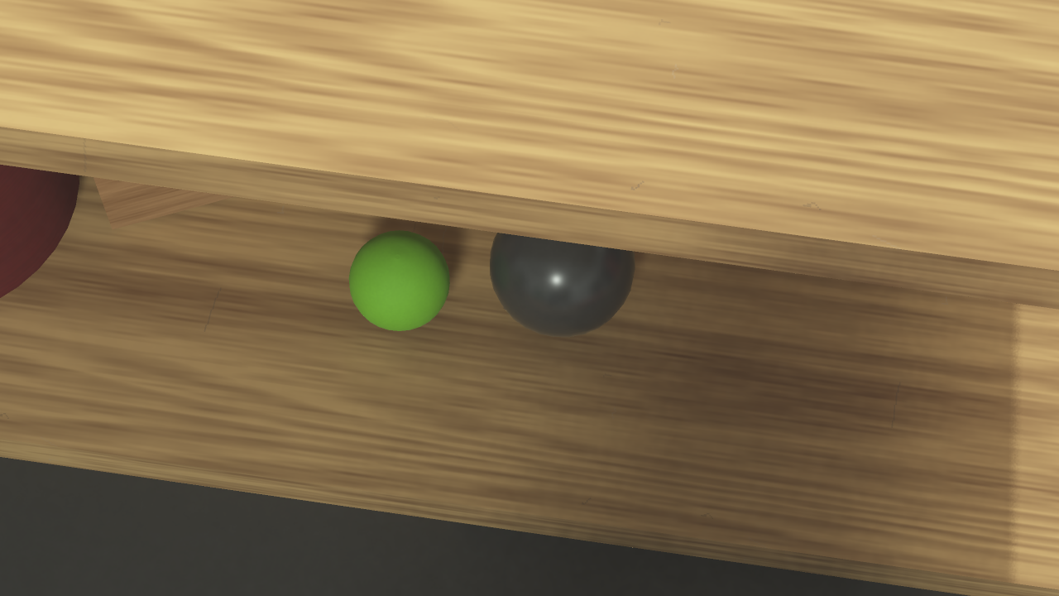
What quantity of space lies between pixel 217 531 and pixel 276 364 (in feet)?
0.159

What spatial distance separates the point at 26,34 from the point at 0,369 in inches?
6.72

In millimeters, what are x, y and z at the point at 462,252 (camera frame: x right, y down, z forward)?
(-19, -13, 511)

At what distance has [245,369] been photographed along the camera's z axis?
1.614 ft

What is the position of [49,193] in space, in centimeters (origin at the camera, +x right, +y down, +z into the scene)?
(-13.2, -2.9, 49.0)

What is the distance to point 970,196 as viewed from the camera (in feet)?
1.088

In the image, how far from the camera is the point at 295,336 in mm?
497

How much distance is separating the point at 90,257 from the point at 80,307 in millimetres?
16

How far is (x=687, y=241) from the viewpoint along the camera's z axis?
0.334m

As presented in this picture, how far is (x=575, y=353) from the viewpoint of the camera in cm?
49.7

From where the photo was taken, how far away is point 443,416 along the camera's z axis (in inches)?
19.18

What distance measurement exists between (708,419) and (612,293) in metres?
0.046

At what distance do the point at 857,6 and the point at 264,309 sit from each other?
0.699 feet

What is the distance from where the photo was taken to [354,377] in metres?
0.492

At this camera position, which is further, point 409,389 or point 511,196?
point 409,389

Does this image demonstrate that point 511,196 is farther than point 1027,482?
No

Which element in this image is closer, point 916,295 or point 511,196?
point 511,196

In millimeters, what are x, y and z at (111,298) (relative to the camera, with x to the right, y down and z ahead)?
(-118, 0, 501)

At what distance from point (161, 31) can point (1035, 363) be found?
0.273 meters

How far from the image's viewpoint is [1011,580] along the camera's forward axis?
47.0cm

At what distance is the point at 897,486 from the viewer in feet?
1.580
